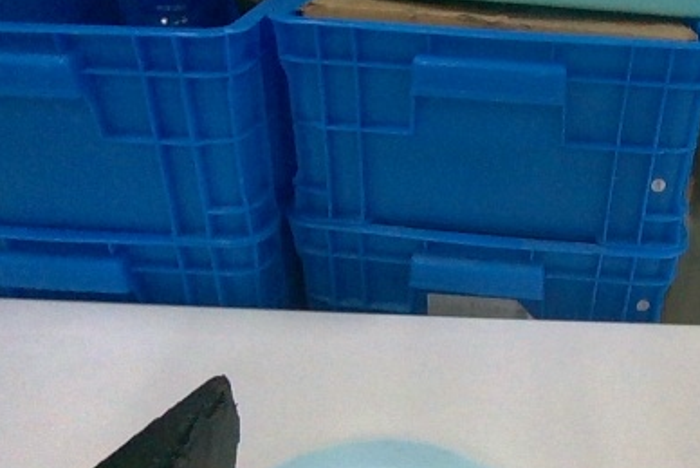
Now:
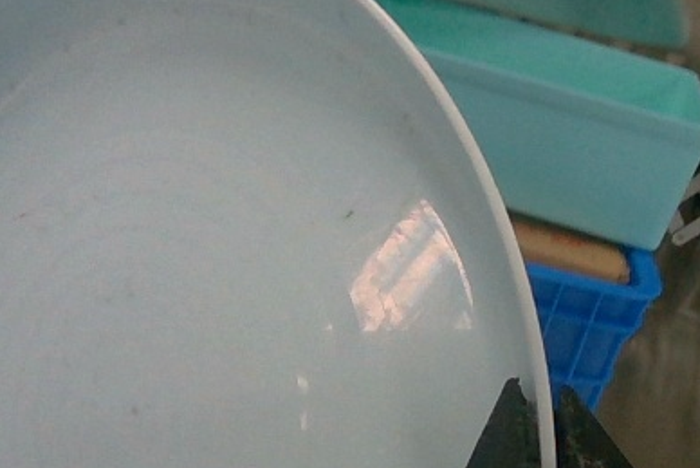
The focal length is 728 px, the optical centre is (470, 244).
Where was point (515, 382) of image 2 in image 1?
on the gripper
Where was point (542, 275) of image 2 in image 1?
[611, 43]
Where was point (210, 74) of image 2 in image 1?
out of view
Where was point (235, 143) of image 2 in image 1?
out of view
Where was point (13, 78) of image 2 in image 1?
out of view
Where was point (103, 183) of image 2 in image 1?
out of view
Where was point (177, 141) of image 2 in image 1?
out of view
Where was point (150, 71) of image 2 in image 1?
out of view
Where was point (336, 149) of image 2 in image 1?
out of view
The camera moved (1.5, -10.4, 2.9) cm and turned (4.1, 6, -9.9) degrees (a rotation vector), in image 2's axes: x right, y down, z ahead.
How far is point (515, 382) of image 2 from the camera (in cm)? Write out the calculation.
In image 1: it moves with the camera, so can't triangulate
Estimated depth ≈ 9.0 cm
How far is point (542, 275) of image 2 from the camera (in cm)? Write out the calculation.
In image 1: (611, 43)
Lens distortion: small
Corrected for the turn = (611, 43) rotated by (-4.1, -6, 9.9) degrees = (559, 120)
Parallax in y = 120 − 275 = -155 px
Pixels from centre = 120 − 244 = -124 px
Depth = (focal length × move down − pixels from centre × move ahead) / parallax = (728 × (-10.4) − (-124) × 2.9) / (-155) = (-7571.2 − (-359.6)) / (-155) = -7211.6 / (-155) = 46.5 cm
